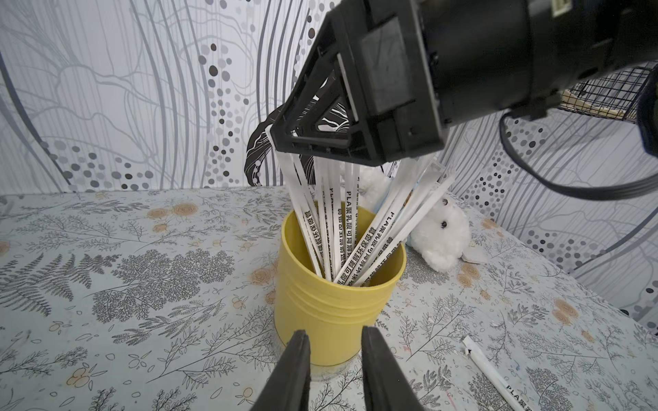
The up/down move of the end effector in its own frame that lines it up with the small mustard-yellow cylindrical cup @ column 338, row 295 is 41 millimeters down.
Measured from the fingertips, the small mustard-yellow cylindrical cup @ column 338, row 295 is 73 millimeters away.
